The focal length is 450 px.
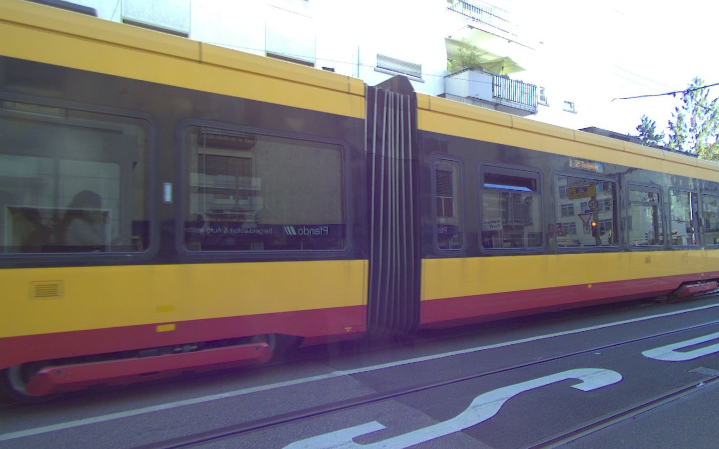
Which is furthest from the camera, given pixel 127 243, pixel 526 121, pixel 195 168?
pixel 526 121

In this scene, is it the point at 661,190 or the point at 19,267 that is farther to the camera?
the point at 661,190

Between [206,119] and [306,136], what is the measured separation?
3.47 ft

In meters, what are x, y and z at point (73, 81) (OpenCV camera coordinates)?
(-2.35, -1.13, 3.80)

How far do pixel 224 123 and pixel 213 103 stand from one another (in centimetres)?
21

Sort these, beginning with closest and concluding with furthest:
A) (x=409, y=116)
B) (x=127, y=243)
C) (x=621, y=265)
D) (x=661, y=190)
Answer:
(x=127, y=243) < (x=409, y=116) < (x=621, y=265) < (x=661, y=190)

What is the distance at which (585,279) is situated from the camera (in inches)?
311

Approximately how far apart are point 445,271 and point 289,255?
225cm

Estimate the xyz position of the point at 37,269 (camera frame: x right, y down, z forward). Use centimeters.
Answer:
(-255, 34, 367)

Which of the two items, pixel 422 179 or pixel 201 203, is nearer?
pixel 201 203

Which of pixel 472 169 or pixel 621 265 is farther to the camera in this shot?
pixel 621 265

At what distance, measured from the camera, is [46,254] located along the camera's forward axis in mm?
3712

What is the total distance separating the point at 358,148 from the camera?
536cm

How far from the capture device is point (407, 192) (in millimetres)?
5820

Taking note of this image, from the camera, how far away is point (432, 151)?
6078 mm

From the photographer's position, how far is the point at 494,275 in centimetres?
653

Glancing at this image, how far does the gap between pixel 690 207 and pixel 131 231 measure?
12.0 meters

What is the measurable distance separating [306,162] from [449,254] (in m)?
2.76

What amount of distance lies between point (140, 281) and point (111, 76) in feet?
5.66

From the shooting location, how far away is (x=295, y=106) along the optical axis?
5.02 metres

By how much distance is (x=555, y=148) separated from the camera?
7.50 meters

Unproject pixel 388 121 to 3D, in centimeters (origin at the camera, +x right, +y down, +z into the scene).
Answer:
(36, -123, 561)

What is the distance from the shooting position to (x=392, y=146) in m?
5.73
